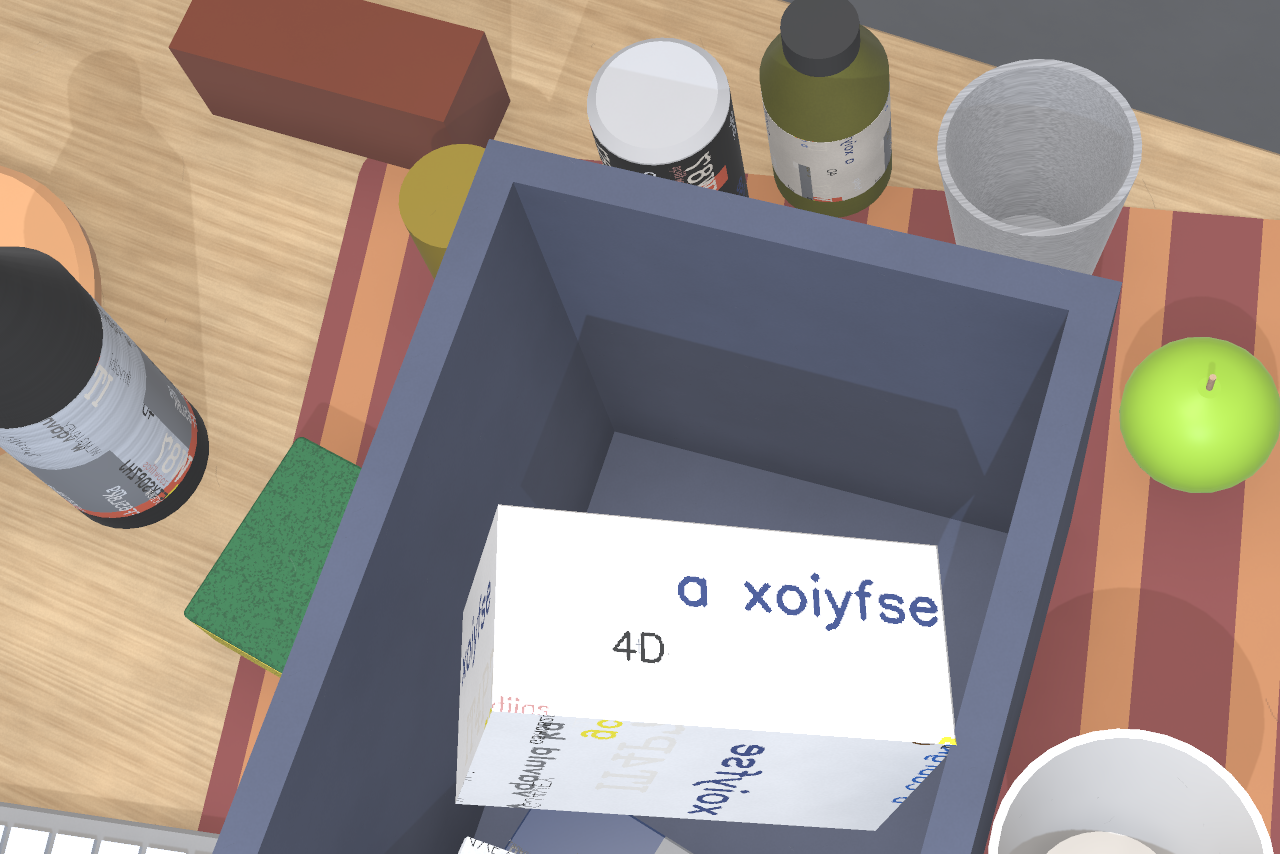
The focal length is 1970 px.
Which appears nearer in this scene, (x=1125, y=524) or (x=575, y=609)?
(x=575, y=609)

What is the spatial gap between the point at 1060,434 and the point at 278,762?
0.240 meters

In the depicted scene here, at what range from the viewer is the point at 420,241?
2.515 feet

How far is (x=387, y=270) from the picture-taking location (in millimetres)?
860

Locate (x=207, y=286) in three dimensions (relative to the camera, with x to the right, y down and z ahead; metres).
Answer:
(-0.191, -0.062, 0.872)

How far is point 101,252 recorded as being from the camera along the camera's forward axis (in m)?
0.886

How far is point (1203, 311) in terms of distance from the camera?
31.61 inches

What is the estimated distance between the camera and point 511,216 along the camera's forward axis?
2.040 feet

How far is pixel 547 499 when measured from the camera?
0.743m

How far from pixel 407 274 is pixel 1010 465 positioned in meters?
0.290

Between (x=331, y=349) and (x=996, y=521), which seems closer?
(x=996, y=521)

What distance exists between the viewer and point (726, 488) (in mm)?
800

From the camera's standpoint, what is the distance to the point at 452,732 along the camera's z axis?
27.53 inches

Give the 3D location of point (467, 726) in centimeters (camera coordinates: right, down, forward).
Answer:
(-4.9, 8.5, 55.9)

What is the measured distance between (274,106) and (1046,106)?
1.102ft

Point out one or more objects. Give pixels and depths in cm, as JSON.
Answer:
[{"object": "cup", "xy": [1038, 162], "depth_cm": 79.1}, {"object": "bottle", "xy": [827, 109], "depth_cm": 76.5}]

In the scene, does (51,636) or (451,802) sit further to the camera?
(51,636)

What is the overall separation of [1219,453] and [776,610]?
264mm
